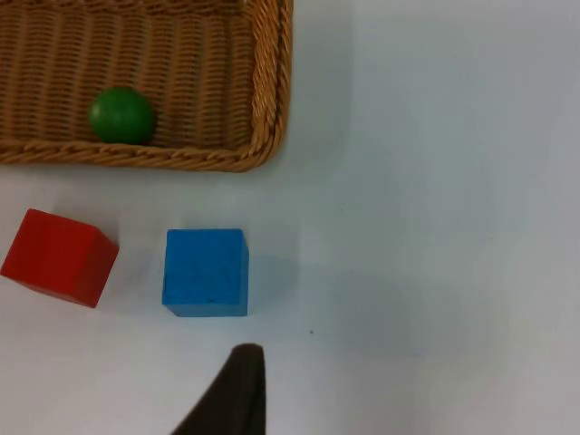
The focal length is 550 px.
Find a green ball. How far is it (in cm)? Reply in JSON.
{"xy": [121, 117], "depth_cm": 38.9}
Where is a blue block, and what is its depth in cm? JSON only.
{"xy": [206, 260], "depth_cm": 35.2}
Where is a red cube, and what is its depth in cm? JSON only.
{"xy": [61, 257], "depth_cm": 35.8}
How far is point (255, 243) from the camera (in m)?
0.408
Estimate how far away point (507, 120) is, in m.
0.438
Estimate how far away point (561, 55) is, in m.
0.457
